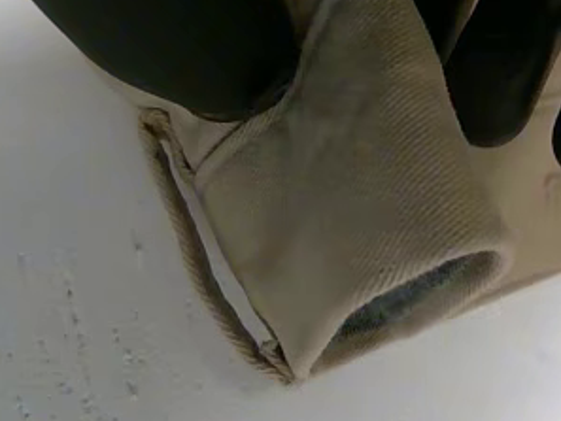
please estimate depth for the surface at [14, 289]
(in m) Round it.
0.14 metres
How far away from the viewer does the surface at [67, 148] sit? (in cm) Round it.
15 centimetres
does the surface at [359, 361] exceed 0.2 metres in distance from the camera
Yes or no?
no
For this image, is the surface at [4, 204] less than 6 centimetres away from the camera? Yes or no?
no
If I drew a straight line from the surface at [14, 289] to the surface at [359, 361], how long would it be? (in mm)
69 millimetres
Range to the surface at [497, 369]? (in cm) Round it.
17 centimetres
